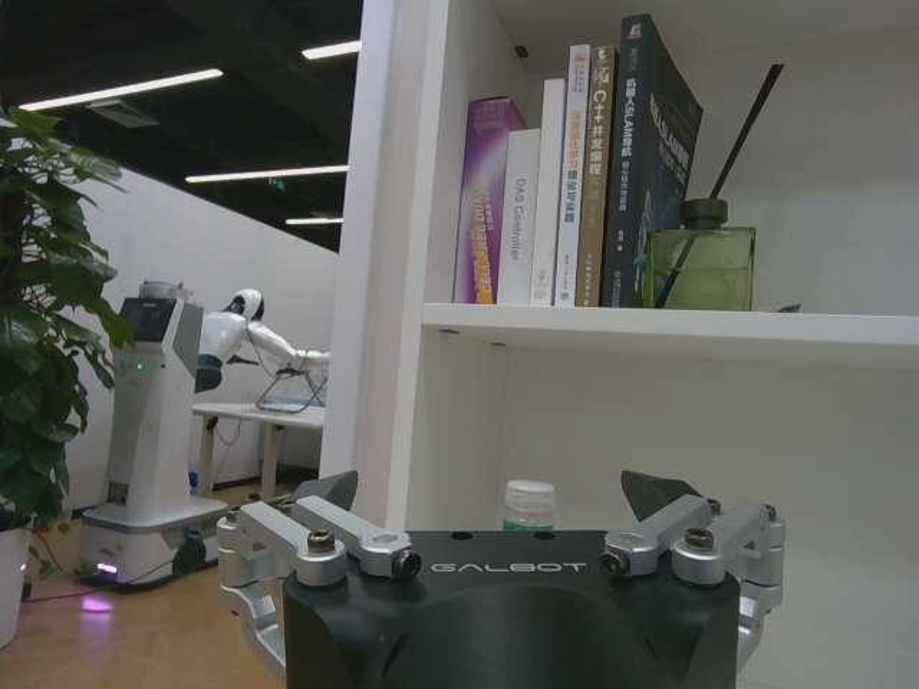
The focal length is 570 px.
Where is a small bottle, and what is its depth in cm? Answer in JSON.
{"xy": [527, 501], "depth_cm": 44.4}
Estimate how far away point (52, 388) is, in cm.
195.6
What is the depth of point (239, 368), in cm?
416.2
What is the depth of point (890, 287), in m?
0.54
